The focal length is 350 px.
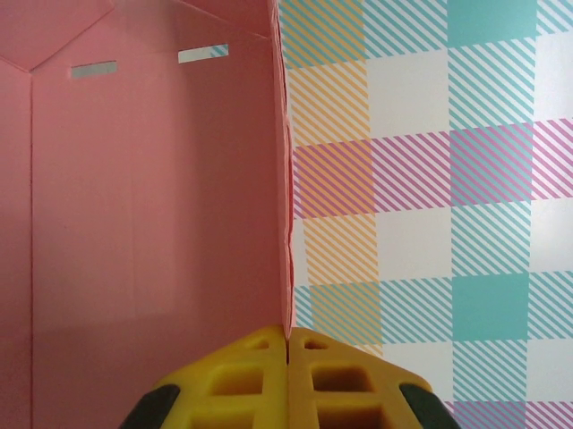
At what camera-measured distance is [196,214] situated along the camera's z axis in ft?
0.489

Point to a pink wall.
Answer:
(151, 224)

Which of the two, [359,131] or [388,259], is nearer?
[359,131]

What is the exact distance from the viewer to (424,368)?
448 mm

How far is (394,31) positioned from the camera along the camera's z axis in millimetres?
370

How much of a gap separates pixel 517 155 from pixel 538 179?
3.6 centimetres

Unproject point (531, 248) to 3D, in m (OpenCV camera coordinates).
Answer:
(0.285, 0.038, 0.399)

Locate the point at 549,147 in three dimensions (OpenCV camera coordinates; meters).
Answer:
(0.287, -0.073, 0.374)

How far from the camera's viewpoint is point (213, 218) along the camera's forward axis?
148mm

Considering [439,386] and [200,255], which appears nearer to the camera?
[200,255]

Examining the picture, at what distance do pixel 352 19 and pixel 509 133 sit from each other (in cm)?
21.0

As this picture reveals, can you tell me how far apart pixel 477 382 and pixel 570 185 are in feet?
0.857

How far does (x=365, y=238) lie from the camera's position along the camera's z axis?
1.382ft

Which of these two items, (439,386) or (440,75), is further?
(439,386)

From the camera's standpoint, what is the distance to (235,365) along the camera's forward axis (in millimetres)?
72

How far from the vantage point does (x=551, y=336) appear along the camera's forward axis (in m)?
0.417

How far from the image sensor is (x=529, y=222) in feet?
1.290

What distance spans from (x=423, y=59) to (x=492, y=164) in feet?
0.453
